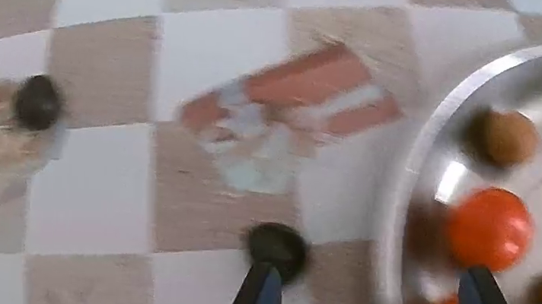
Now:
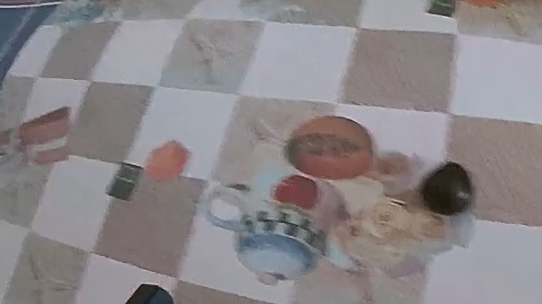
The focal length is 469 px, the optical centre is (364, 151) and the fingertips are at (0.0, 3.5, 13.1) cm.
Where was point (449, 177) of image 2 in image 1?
[35, 90]
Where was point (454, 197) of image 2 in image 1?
[40, 110]
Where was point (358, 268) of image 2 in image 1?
out of view
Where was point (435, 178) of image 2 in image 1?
[24, 95]
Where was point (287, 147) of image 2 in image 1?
out of view
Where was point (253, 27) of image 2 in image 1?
out of view
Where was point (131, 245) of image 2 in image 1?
out of view
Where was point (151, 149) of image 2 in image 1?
out of view
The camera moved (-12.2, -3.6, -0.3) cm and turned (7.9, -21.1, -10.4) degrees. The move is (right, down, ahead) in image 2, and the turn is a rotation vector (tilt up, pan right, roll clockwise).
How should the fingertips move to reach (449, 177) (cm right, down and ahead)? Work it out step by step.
In image 1: (35, 90)
Lens distortion: too large to triangulate
Depth ≈ 23.4 cm
Right of the camera = (x - centre x) × depth / focal length = (449 - 364) × 23.4 / 469 = 4.2 cm
Down from the camera = (y - centre y) × depth / focal length = (177 - 151) × 23.4 / 469 = 1.3 cm
Offset = (right, down, depth) - fingertips = (4.2, 1.3, 23.4) - (0.0, 3.5, 13.1) = (4.2, -2.2, 10.3) cm
Between the fingers? no
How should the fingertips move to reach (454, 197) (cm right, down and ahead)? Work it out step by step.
In image 1: (40, 110)
Lens distortion: too large to triangulate
Depth ≈ 23.2 cm
Right of the camera = (x - centre x) × depth / focal length = (454 - 364) × 23.2 / 469 = 4.5 cm
Down from the camera = (y - centre y) × depth / focal length = (197 - 151) × 23.2 / 469 = 2.3 cm
Offset = (right, down, depth) - fingertips = (4.5, 2.3, 23.2) - (0.0, 3.5, 13.1) = (4.5, -1.2, 10.1) cm
Between the fingers? no
